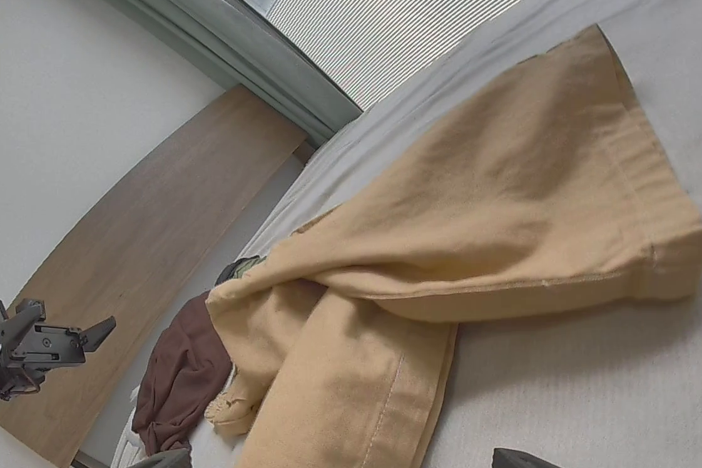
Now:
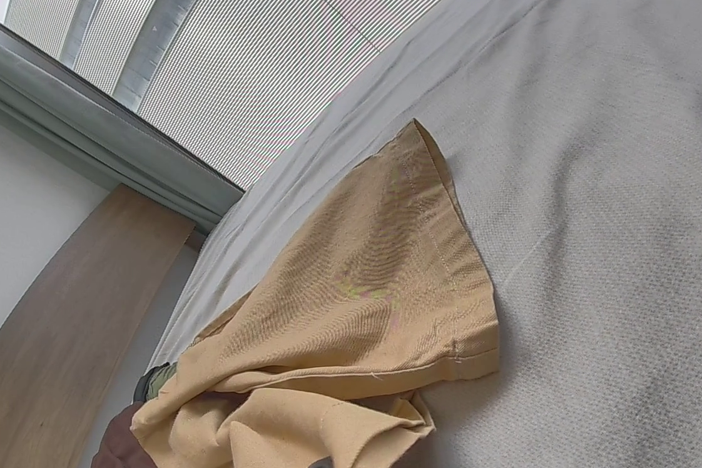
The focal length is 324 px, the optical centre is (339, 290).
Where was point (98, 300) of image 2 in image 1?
[199, 190]
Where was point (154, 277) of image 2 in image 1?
[257, 179]
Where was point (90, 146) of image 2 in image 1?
[214, 41]
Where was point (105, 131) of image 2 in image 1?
[231, 29]
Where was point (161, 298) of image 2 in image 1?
[260, 201]
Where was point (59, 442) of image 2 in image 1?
[133, 314]
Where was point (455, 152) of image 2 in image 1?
[638, 78]
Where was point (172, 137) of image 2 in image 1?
[299, 45]
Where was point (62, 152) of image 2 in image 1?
[185, 46]
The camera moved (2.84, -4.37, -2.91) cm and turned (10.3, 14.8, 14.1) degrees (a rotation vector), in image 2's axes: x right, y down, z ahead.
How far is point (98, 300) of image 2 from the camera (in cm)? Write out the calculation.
Same point in image 1: (199, 190)
Lens distortion: too large to triangulate
Estimated depth ~ 95.3 cm
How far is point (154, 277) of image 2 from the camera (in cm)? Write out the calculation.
Same point in image 1: (257, 179)
Lens distortion: too large to triangulate
Estimated depth ~ 113.2 cm
